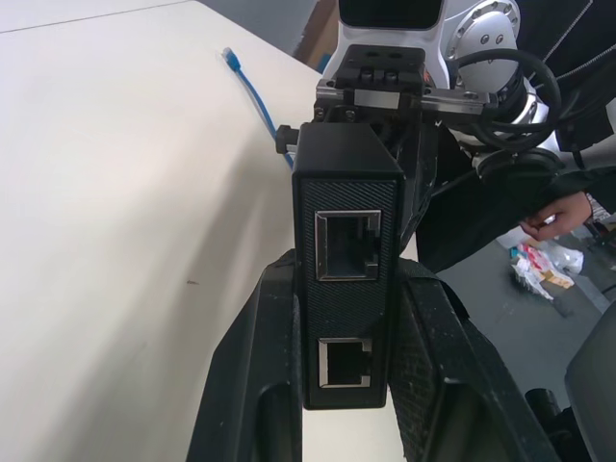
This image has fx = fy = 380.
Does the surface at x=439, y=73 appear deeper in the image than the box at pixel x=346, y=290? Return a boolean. true
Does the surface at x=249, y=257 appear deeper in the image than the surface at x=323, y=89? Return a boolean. true
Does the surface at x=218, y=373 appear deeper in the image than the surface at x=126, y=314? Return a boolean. false
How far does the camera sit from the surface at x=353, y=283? Roughly 0.076 metres from the viewpoint.
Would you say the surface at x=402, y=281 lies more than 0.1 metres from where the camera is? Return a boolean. false
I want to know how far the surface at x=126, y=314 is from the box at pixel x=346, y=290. Roughly 0.144 metres in a straight line.
